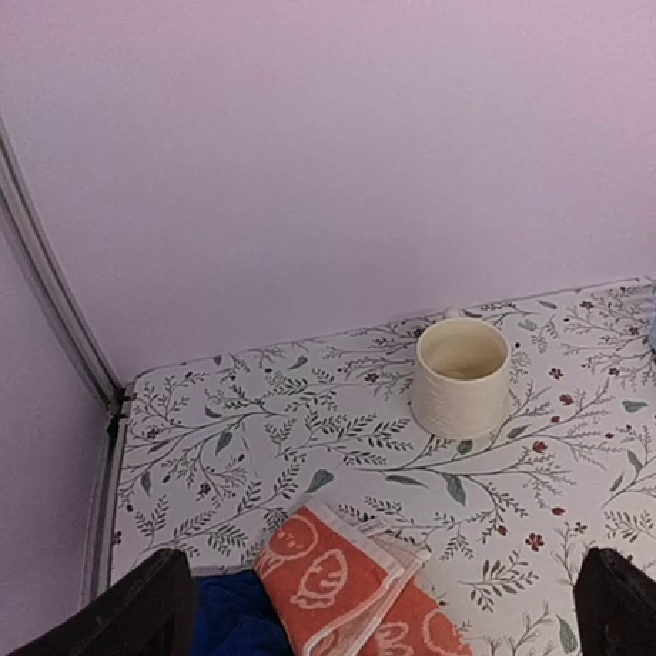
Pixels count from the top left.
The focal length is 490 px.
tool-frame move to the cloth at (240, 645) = left 0.10 meters; down 0.22 meters; forward 0.10 meters
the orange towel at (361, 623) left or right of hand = left
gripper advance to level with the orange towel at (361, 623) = 0.13 meters
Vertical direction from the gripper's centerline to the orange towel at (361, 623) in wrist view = down
